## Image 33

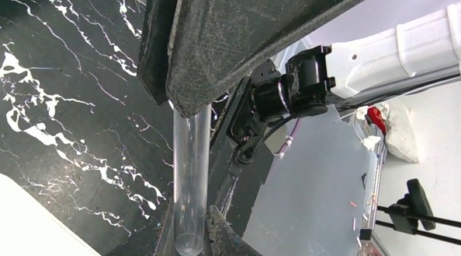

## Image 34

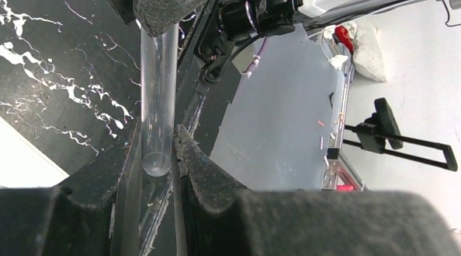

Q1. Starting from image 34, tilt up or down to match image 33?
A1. up

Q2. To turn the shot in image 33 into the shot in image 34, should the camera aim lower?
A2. yes

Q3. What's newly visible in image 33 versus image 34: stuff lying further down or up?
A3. up

